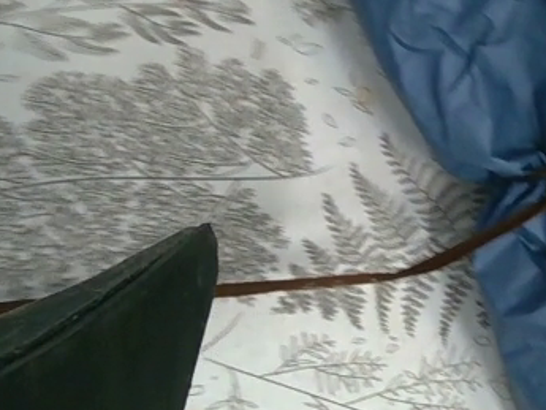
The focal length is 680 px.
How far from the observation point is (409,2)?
241mm

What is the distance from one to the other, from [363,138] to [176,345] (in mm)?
181

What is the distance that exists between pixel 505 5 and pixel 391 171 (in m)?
0.09

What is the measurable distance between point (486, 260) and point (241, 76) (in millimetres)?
125

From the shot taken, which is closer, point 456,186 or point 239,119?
point 239,119

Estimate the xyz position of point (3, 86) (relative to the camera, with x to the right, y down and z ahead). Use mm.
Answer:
(-94, -43, 265)

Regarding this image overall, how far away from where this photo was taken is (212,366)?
0.948ft

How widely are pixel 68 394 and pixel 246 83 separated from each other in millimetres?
203

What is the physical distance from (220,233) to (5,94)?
3.65 inches

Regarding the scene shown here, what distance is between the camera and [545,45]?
24.0cm

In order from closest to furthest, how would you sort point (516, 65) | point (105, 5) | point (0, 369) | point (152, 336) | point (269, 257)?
point (0, 369) < point (152, 336) < point (516, 65) < point (105, 5) < point (269, 257)

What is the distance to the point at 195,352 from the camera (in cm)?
14.2

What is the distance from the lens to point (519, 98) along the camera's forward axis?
25.3cm

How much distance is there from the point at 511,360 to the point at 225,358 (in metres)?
0.12

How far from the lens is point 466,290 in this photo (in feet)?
1.02

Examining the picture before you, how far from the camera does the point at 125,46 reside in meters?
0.27

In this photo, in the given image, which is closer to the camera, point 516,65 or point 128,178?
point 516,65

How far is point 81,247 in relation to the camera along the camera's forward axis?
27.5cm

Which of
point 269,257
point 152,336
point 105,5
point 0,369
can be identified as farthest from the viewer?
point 269,257

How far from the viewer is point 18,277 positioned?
272mm

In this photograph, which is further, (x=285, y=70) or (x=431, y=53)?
(x=285, y=70)

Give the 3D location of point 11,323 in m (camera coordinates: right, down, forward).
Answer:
(-0.034, 0.016, 0.101)

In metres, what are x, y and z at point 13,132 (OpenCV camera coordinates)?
(-0.091, -0.027, 0.267)
